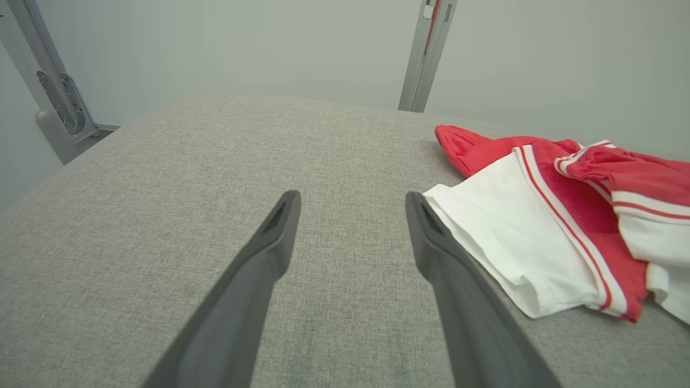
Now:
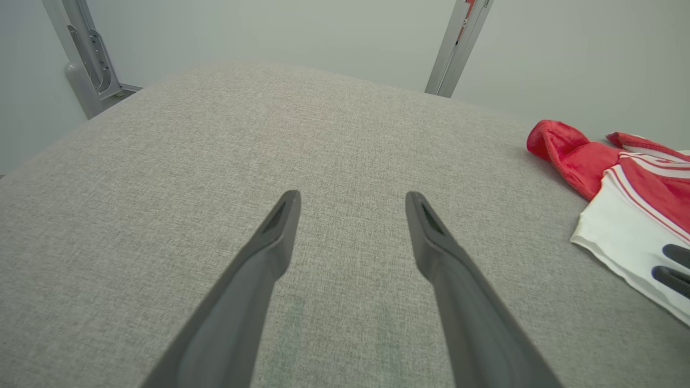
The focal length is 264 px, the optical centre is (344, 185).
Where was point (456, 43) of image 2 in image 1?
[422, 57]
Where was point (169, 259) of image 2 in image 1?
[135, 314]
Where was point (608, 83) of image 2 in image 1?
[571, 81]
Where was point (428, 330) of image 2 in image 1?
[403, 359]
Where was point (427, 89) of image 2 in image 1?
[400, 106]
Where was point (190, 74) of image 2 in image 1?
[159, 114]
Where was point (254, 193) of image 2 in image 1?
[221, 234]
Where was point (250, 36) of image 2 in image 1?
[222, 67]
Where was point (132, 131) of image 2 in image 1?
[98, 180]
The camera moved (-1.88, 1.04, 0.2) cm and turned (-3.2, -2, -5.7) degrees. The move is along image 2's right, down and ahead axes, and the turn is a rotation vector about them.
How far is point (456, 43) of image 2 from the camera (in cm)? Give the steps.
Same point in image 1: (422, 57)
Lens distortion: small
Without the rotation = (422, 57) rotated by (3.2, 2, 5.7) degrees = (448, 46)
Parallax in x = 448 - 456 = -8 px, too small to triangulate
Depth ≈ 62.1 cm
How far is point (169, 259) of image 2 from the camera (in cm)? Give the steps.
Same point in image 1: (135, 314)
Lens distortion: too large to triangulate
Depth ≈ 15.3 cm
